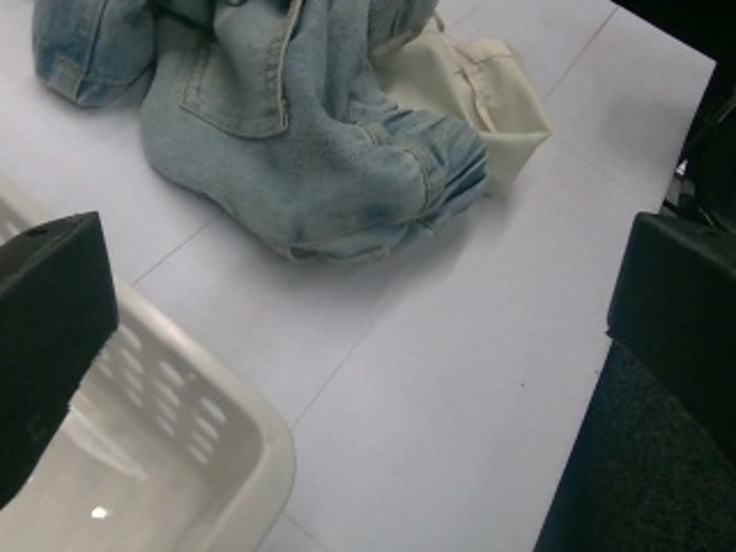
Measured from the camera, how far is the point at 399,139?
222mm

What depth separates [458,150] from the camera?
9.05 inches

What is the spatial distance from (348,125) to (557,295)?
0.503 feet

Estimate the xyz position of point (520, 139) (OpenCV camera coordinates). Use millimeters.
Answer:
(78, -70, 263)

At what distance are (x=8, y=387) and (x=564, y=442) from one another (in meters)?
0.237

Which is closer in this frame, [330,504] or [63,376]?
[63,376]

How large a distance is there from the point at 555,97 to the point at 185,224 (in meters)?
0.300

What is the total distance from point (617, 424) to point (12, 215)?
262 millimetres

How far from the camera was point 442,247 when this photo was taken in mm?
278

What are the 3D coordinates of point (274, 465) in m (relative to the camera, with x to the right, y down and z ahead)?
(-0.022, 0.044, 0.114)

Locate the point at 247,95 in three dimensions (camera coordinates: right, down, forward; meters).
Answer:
(-0.055, -0.082, 0.224)

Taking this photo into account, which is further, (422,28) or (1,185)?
(422,28)

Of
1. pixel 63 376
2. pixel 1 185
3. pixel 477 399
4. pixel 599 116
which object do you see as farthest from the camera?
pixel 599 116

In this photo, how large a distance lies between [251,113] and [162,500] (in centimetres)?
16.3

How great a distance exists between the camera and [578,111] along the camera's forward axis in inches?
15.40

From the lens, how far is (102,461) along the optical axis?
0.566 feet

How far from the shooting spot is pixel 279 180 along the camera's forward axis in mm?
214

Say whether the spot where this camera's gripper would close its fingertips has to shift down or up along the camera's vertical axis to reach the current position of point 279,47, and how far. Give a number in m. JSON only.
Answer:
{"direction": "up", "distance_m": 0.087}

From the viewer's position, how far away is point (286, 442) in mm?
117

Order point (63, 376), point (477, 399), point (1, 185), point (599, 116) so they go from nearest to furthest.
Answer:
point (63, 376), point (1, 185), point (477, 399), point (599, 116)

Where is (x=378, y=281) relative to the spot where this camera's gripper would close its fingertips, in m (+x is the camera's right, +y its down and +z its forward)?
(0.008, 0.007, 0.145)

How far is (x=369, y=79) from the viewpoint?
25.3 centimetres

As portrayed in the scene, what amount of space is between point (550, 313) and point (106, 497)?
22.8 cm

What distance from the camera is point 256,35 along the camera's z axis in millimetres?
212

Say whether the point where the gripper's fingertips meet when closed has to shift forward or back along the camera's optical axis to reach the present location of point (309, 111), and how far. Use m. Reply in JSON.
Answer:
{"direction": "forward", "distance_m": 0.084}

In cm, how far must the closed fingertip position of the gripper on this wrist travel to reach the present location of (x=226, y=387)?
4.6

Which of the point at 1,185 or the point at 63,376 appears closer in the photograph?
the point at 63,376
